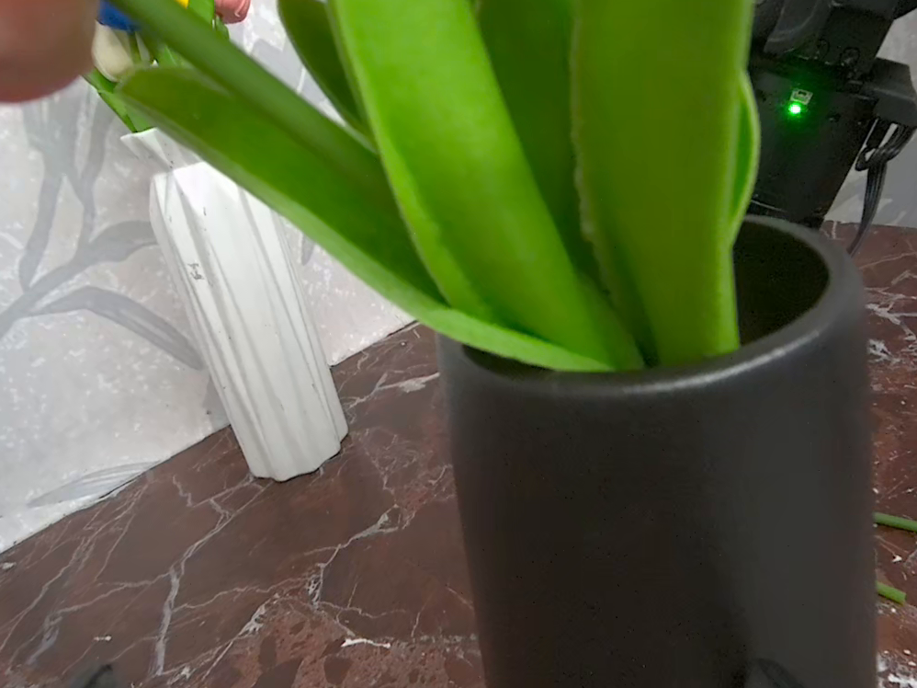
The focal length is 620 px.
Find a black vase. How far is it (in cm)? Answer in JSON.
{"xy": [666, 498], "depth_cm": 8.3}
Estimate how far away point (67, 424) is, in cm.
52.0
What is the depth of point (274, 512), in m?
0.435
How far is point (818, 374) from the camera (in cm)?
8.2
